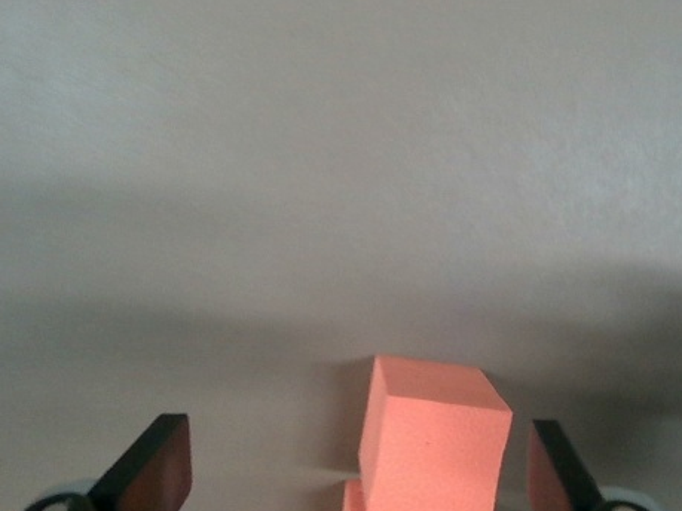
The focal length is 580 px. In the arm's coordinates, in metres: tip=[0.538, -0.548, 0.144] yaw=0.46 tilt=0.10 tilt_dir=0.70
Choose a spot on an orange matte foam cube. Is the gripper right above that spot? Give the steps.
Orange matte foam cube: pixel (437, 425)
Where the gripper would land: (350, 327)
Error right in the image ≈ 0.036 m
Error up in the image ≈ -0.030 m
Image right, in the arm's axes = (cos(yaw), sin(yaw)) = (cos(0.46), sin(0.46)) = (0.896, 0.444)
Image up, in the arm's axes = (-sin(yaw), cos(yaw)) = (-0.444, 0.896)
Move = error right * image right + error up * image up = 0.036 * (0.896, 0.444) + (-0.030) * (-0.444, 0.896) = (0.046, -0.011) m
New position = tip + move = (0.538, -0.548) + (0.046, -0.011) = (0.584, -0.559) m
Length of the move = sqrt(0.046^2 + (-0.011)^2) = 0.047 m
Lined up (within 0.02 m)? 0.047 >= 0.02, so no
